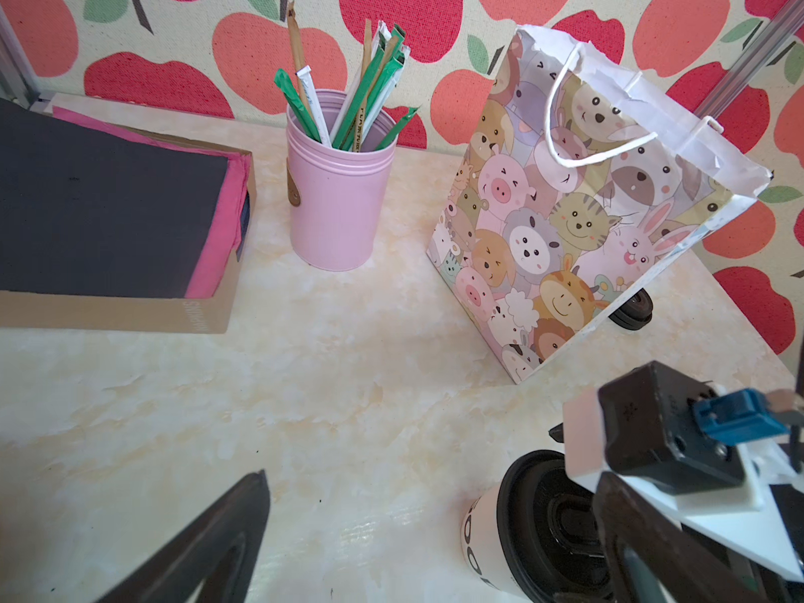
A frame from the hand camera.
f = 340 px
Q1. Is the black lid at column 546, row 520 right of the gripper or left of it? Answer in a sentence.
A1. Pretty sure it's right.

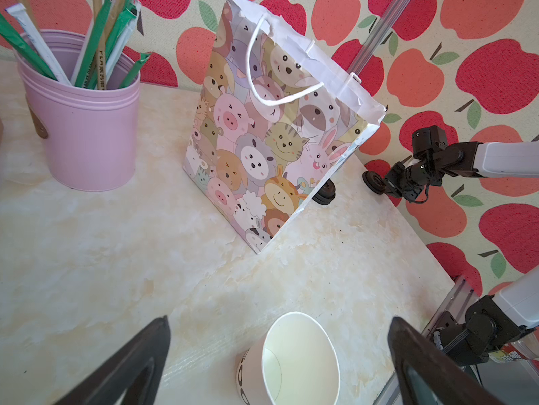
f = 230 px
Q2. Is the cup at column 288, row 369 right of the gripper or left of it? Answer in a sentence.
A2. Pretty sure it's right.

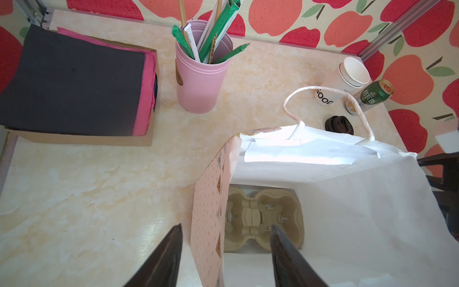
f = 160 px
Q3. Is the paper bag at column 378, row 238 right of the gripper or left of it? Answer in a sentence.
A3. Pretty sure it's right.

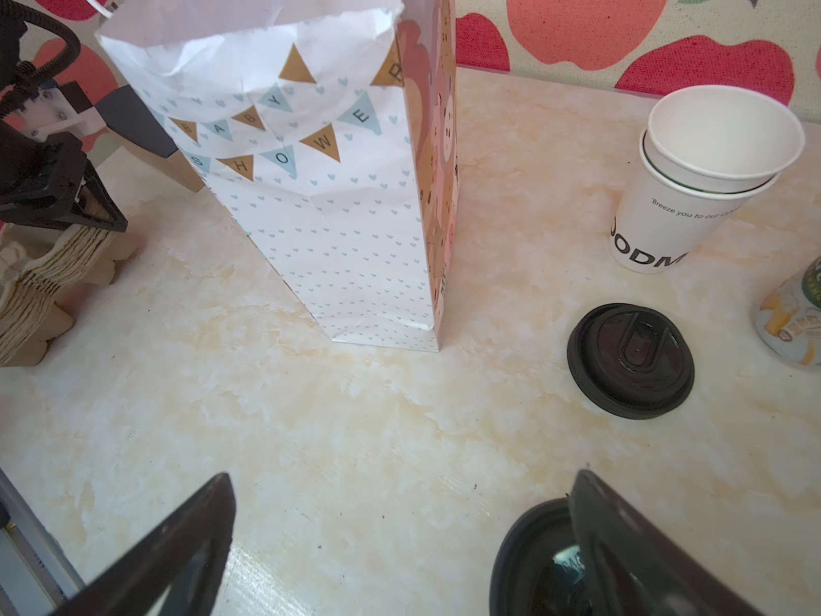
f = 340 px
Q4. Is the green drink can right of the gripper or left of it? Answer in a sentence.
A4. Pretty sure it's right.

